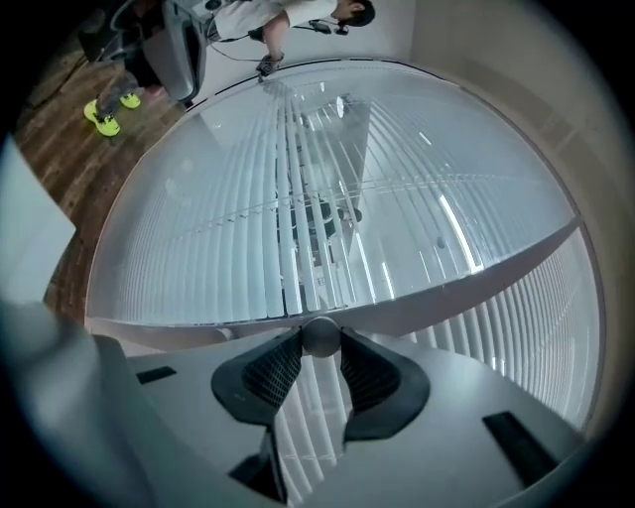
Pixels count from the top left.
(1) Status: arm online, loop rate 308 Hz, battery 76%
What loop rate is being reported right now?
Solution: The reported loop rate is 308 Hz.
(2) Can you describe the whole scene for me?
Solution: A fisheye view shows a dark two-fingered gripper in front of a large, glossy white surface with reflections of slats across it. Near the top, a person with dark hair and light clothing is visible, and bright yellow-green shoes stand on a wooden floor at the upper left. Plain pale walls fill the upper part and right side of the view.
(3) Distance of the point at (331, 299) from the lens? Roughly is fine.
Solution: About 15 cm.
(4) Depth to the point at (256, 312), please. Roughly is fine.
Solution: About 15 cm.
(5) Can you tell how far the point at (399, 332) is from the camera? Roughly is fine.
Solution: About 12 cm.
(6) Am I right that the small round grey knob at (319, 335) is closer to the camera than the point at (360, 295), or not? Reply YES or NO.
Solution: YES.
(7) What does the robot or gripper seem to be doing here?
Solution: It seems to be holding its gripper up to a shiny, white, slatted surface, though the exact task isn't clear.
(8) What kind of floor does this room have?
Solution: Brown wooden floorboards
